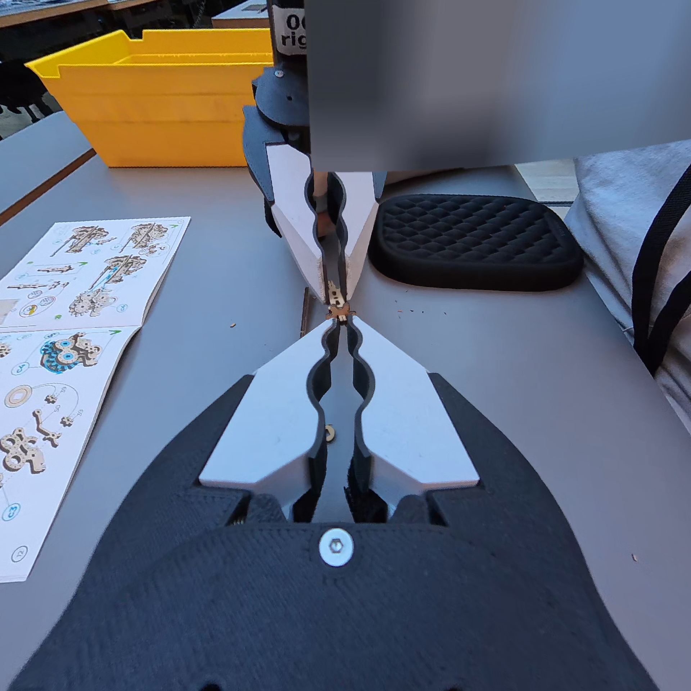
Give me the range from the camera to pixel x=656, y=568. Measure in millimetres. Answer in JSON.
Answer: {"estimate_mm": 134}
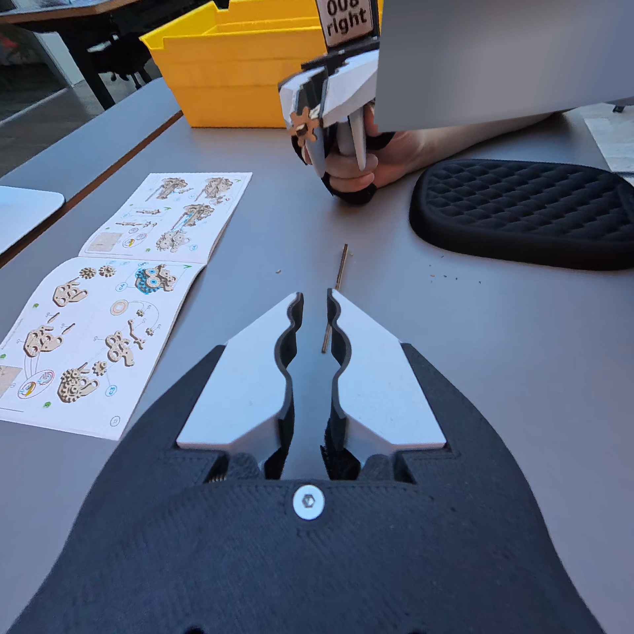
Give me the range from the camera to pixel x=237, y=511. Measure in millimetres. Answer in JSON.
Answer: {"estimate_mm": 49}
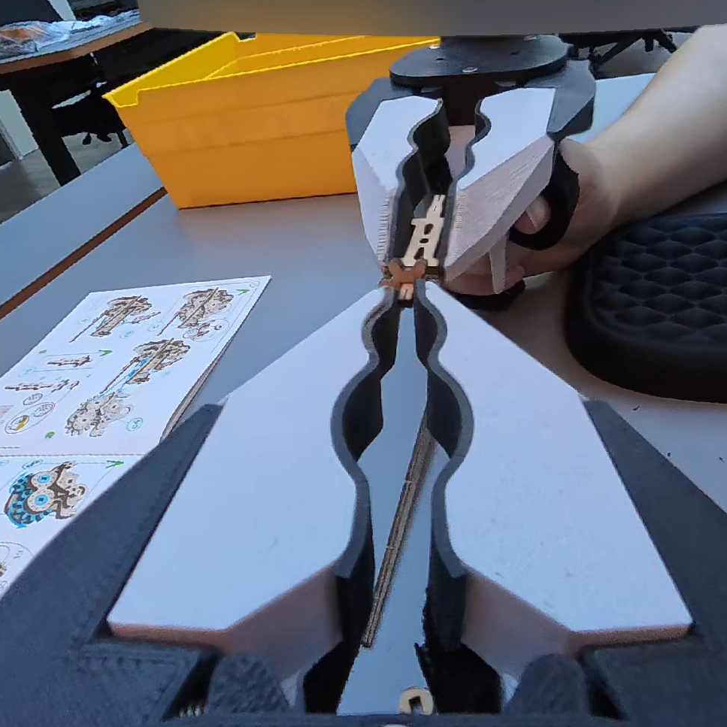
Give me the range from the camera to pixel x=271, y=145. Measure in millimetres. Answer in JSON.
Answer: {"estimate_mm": 465}
